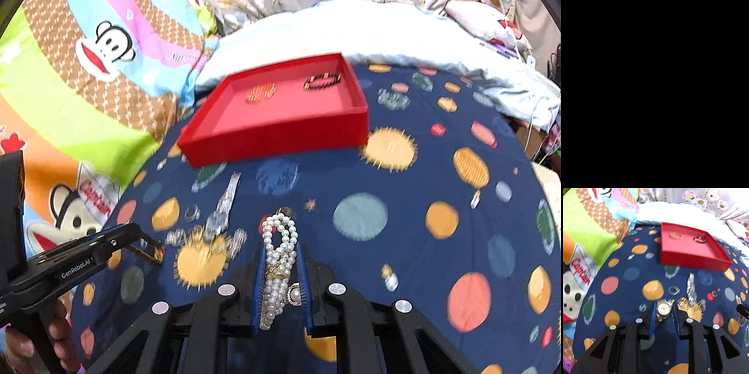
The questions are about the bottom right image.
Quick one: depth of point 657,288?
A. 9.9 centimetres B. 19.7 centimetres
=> B
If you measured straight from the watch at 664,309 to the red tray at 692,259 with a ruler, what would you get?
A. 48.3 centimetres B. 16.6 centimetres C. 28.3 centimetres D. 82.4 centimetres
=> B
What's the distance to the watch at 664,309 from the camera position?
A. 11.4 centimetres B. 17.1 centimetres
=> A
